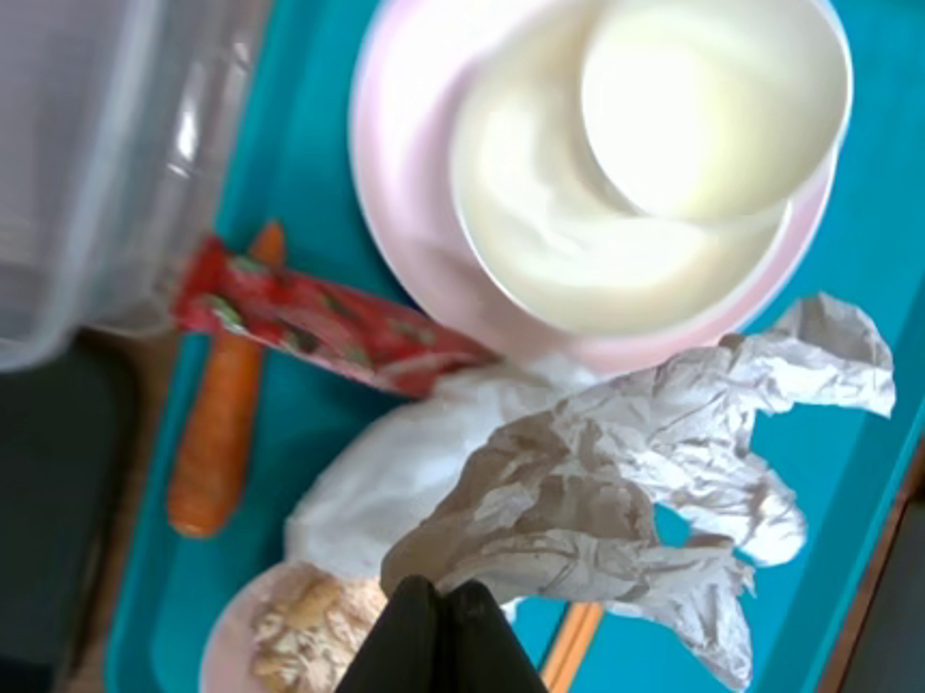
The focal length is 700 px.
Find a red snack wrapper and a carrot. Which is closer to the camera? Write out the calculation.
Red snack wrapper: pixel (340, 328), depth: about 23.2 cm
Carrot: pixel (201, 498), depth: about 27.0 cm
Depths: 23.2 < 27.0
Closer: red snack wrapper
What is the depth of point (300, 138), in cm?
27.7
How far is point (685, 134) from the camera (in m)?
0.192
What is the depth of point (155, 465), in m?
0.281
